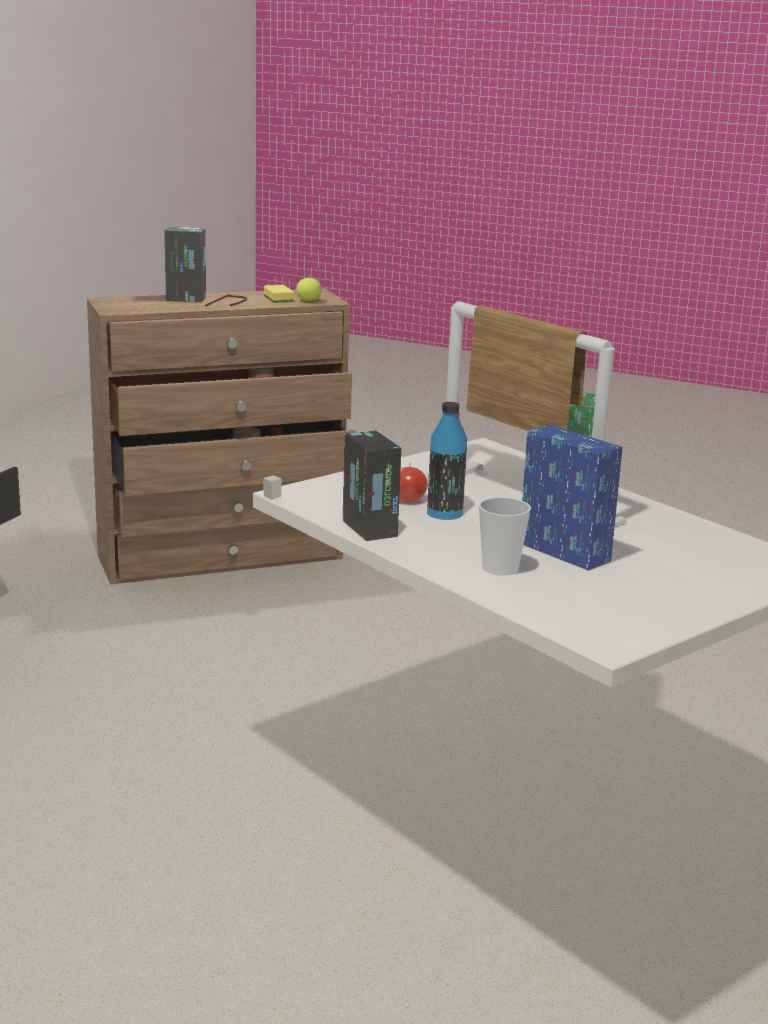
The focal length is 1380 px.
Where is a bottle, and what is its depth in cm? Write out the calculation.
Pixel: (447, 466)
Opposite edges: (444, 519), (450, 402)
Size in pixels = √((450 - 444)² + (519 - 402)²) = 117 px
Physical size ≈ 20.8 cm
Depth = focal length · physical size / size in pixels = 1380 · 20.8 / 117 = 245.3 cm
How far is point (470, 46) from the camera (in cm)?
575.0
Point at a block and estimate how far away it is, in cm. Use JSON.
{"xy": [272, 487], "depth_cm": 249.5}
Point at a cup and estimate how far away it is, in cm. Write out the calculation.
Pixel: (502, 534)
Opposite edges: (505, 497), (505, 575)
Size in pixels = 575 - 497 = 78 px
Physical size ≈ 12.9 cm
Depth = focal length · physical size / size in pixels = 1380 · 12.9 / 78 = 228.2 cm
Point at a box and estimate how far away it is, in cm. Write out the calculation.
Pixel: (571, 495)
Opposite edges: (562, 560), (575, 432)
Size in pixels = √((575 - 562)² + (560 - 432)²) = 129 px
Physical size ≈ 21.3 cm
Depth = focal length · physical size / size in pixels = 1380 · 21.3 / 129 = 227.9 cm
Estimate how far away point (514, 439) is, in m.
4.99
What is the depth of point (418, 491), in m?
2.48
